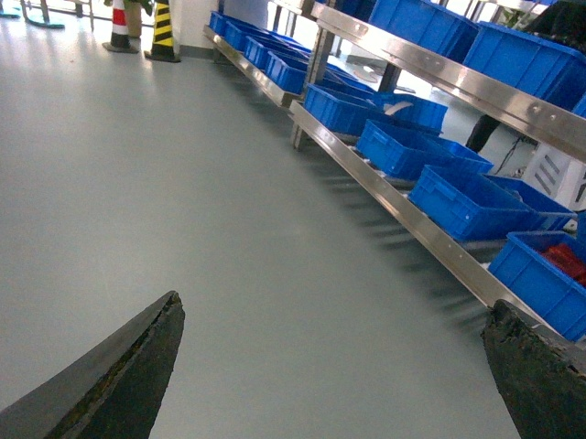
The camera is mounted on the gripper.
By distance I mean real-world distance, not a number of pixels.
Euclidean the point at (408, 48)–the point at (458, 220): 0.729 meters
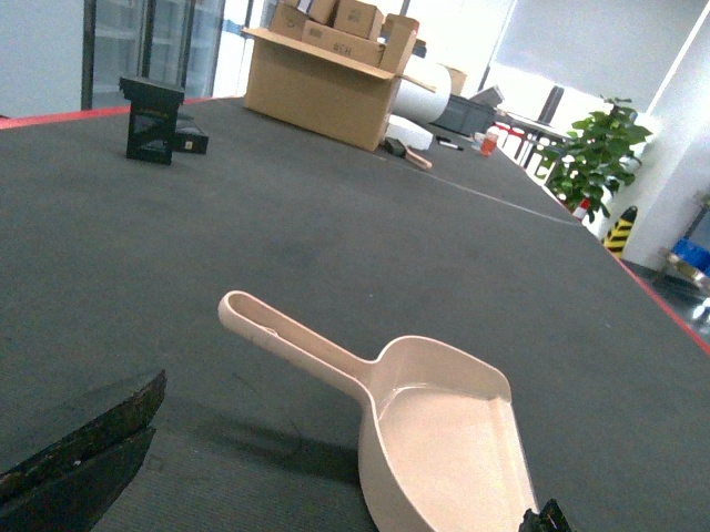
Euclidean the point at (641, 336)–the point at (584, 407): 0.380 meters
